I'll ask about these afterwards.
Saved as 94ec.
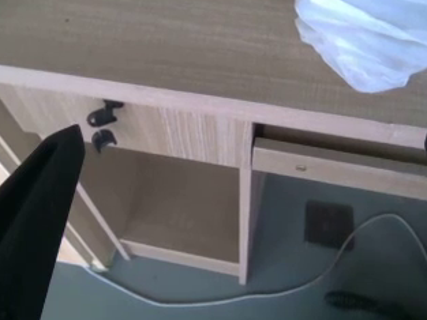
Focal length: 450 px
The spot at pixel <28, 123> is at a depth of 496 mm.
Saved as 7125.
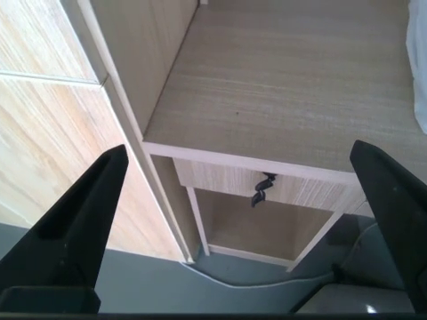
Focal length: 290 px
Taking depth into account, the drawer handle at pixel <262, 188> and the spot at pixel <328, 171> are 85 mm apart.
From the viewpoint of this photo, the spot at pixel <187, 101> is 381 mm away.
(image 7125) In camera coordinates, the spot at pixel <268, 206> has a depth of 877 mm.
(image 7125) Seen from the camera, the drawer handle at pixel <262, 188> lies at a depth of 371 mm.
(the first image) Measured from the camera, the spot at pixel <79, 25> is 403 mm away.
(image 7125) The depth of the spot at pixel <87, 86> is 266 mm.
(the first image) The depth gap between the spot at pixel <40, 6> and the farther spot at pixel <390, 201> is 580 mm.
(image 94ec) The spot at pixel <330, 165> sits 444 mm from the camera.
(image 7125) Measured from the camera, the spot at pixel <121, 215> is 572 mm away.
